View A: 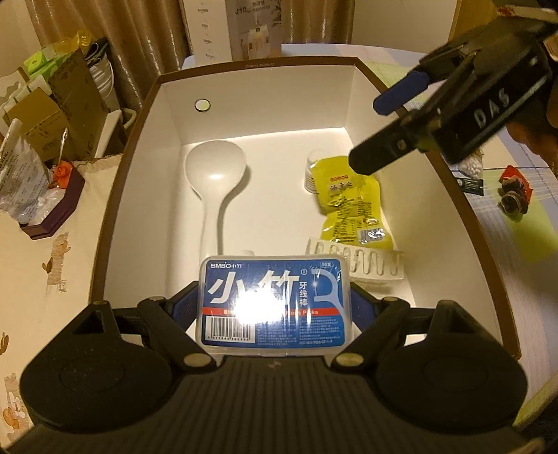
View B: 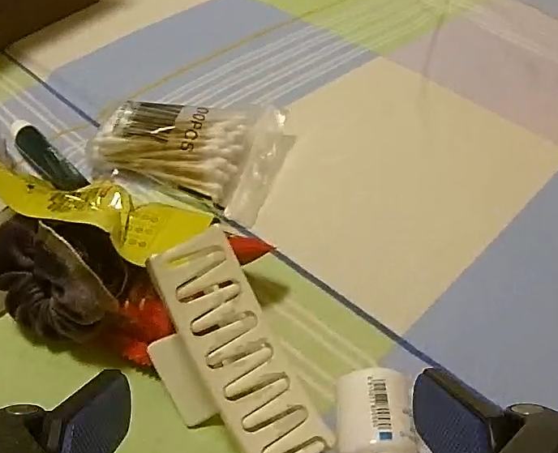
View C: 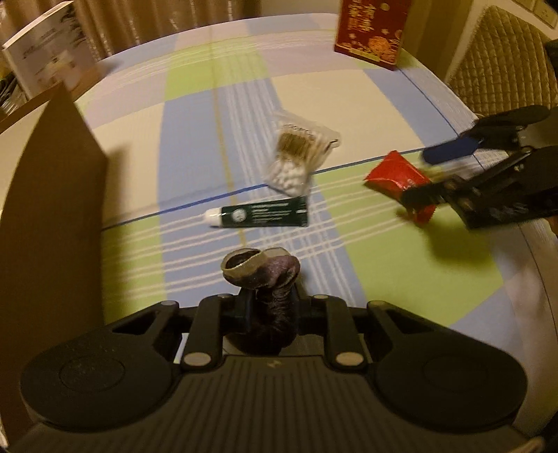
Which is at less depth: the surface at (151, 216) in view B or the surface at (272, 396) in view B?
The surface at (272, 396) in view B.
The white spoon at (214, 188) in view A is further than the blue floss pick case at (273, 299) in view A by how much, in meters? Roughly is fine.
0.17 m.
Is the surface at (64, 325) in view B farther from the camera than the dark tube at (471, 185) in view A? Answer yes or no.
No.
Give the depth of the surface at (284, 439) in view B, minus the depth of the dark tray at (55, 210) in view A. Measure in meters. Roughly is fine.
-0.41 m.
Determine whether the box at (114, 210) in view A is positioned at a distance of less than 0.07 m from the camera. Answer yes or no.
No.
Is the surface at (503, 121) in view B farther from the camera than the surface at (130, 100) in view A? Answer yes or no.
No.
